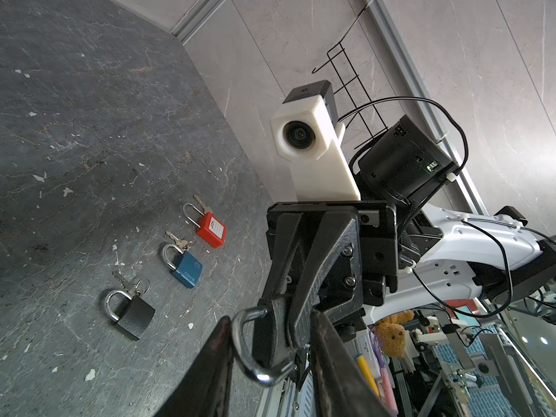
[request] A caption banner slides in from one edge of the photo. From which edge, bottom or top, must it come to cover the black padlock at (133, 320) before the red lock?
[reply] Bottom
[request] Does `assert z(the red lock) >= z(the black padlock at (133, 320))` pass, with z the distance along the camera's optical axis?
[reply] Yes
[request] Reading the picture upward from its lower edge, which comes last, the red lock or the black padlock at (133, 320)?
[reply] The red lock
